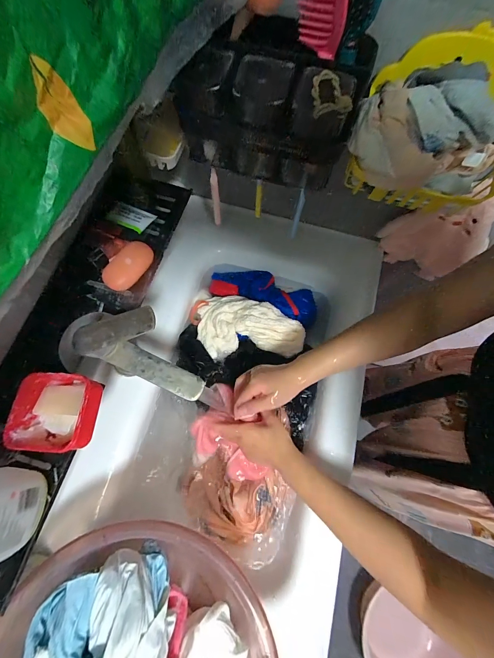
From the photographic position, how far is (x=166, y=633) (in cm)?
34.5

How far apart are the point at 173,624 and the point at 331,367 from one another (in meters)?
0.396

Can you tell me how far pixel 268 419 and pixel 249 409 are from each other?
6.1 cm

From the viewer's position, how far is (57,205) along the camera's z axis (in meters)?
0.178

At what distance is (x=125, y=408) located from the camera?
54.5cm

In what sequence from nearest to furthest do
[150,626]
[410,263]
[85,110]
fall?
1. [85,110]
2. [150,626]
3. [410,263]

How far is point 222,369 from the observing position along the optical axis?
22.54 inches

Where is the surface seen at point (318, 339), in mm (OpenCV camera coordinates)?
(168, 24, 662)

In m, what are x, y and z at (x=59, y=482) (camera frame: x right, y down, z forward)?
(-0.227, 0.185, 0.339)

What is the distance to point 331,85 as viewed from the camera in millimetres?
304

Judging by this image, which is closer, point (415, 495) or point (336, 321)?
point (415, 495)

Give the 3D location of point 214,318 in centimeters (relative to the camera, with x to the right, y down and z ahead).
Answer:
(-6.8, -2.3, 58.2)

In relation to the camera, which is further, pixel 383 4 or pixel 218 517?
pixel 218 517

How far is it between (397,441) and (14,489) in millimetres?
596

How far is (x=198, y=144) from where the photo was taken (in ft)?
1.302

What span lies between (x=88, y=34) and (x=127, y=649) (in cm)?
53.9

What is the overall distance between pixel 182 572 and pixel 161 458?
0.575 feet

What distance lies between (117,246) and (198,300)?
23.2 cm

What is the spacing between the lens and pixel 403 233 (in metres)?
0.562

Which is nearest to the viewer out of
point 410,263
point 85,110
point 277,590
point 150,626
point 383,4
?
point 85,110

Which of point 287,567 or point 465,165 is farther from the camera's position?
point 287,567

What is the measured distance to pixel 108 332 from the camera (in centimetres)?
36.0

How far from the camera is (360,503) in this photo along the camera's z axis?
372 millimetres
